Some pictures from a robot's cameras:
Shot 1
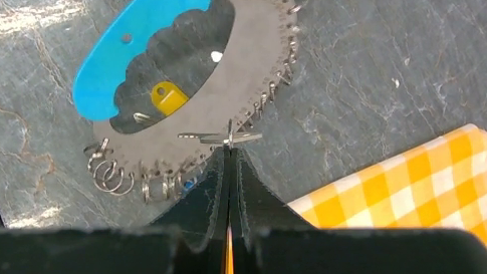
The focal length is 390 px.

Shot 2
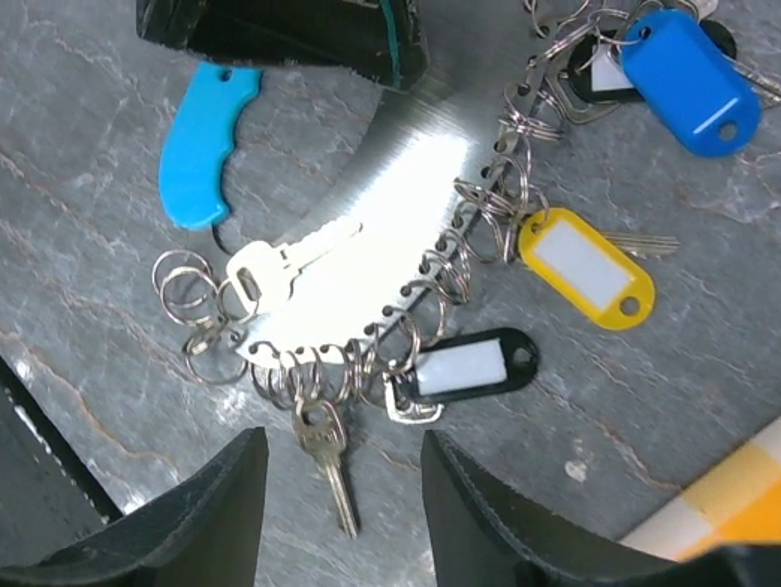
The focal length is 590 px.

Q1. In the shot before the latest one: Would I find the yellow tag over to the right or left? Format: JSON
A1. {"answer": "left"}

